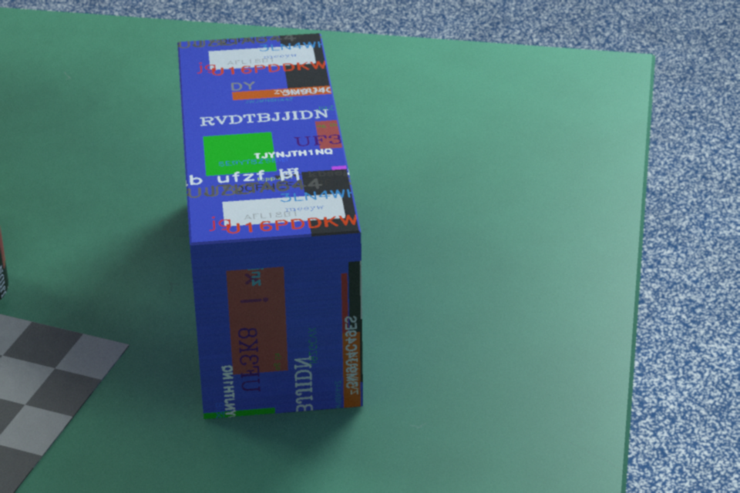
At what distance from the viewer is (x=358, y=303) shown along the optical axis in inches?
28.73

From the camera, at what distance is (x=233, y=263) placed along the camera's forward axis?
0.711m

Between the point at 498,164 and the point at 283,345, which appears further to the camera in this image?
the point at 498,164

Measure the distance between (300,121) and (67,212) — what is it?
16.5 cm

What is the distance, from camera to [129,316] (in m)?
0.816

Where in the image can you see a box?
[270,228]

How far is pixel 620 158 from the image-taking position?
3.033 ft

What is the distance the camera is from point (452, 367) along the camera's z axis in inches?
30.87

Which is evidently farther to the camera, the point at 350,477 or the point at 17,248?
the point at 17,248

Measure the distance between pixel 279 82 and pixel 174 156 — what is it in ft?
0.454

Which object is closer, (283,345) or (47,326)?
(283,345)

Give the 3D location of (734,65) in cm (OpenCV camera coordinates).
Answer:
(48.0, -23.7, 233.6)

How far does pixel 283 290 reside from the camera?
0.721m

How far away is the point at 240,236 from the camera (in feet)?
2.320

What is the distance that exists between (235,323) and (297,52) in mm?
161

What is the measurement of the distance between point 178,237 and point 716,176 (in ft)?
4.426

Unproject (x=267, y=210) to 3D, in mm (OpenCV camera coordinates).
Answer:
(-42, -15, 722)

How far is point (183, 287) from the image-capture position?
83.4 centimetres
